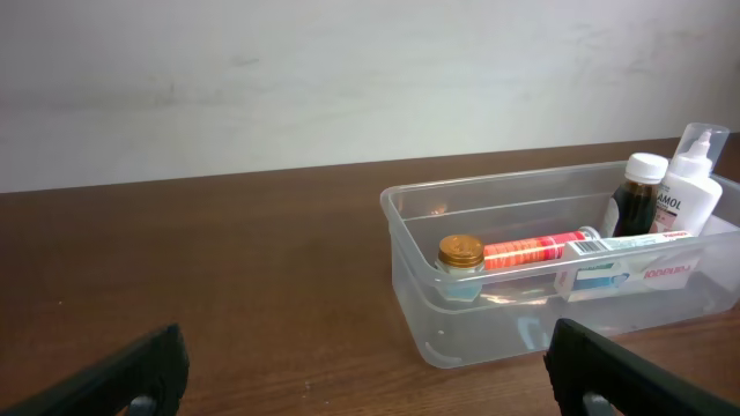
How far in front of the end effector tip, along its axis, is the bottle seen at (630, 208)? (Unit: centimeters) No need to be exact.

25 centimetres

What is the distance that the fingertips are from the container seen at (517, 206)? (Unit: centimeters) No need to be exact.

31 centimetres

Operator question: is the bottle seen at (630, 208) to the gripper's left in this view? (yes/no)

no

